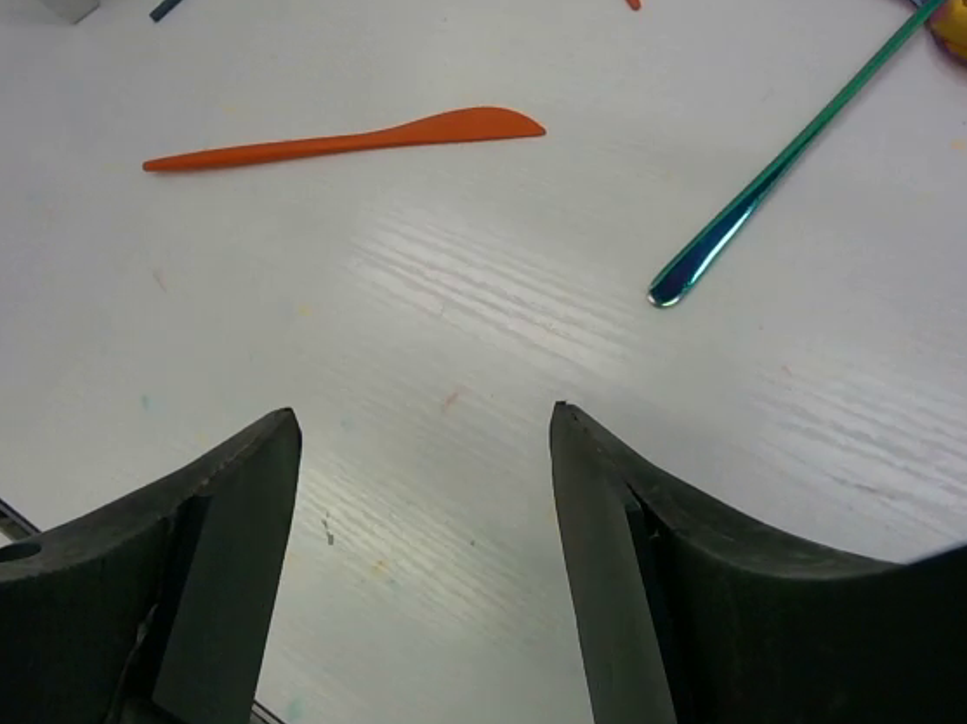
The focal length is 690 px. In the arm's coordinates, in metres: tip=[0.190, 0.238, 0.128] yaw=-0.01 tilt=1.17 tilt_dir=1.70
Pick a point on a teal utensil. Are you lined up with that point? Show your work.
Teal utensil: at (801, 143)
Going straight down, the gripper lands at: (528, 463)
Error right in the image ≈ 0.103 m
Error up in the image ≈ 0.105 m
Image right, in the arm's axes = (cos(yaw), sin(yaw)) = (cos(-0.01), sin(-0.01)) = (1.000, -0.010)
Image up, in the arm's axes = (-sin(yaw), cos(yaw)) = (0.010, 1.000)
Move = error right · image right + error up · image up = 0.103 · (1.000, -0.010) + 0.105 · (0.010, 1.000) = (0.104, 0.104) m
New position = tip + move = (0.190, 0.238) + (0.104, 0.104) = (0.294, 0.342) m
Distance to move = √(0.104² + 0.104²) = 0.147 m
Lined up (within 0.02 m)? 0.147 ≥ 0.02, so no
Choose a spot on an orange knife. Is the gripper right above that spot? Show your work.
Orange knife: at (349, 138)
Going straight down, the gripper lands at: (528, 463)
Error right in the image ≈ -0.069 m
Error up in the image ≈ 0.140 m
Image right, in the arm's axes = (cos(yaw), sin(yaw)) = (cos(-0.01), sin(-0.01)) = (1.000, -0.010)
Image up, in the arm's axes = (-sin(yaw), cos(yaw)) = (0.010, 1.000)
Move = error right · image right + error up · image up = -0.069 · (1.000, -0.010) + 0.140 · (0.010, 1.000) = (-0.068, 0.141) m
New position = tip + move = (0.190, 0.238) + (-0.068, 0.141) = (0.122, 0.379) m
Distance to move = √((-0.068)² + 0.141²) = 0.157 m
Lined up (within 0.02 m)? 0.157 ≥ 0.02, so no
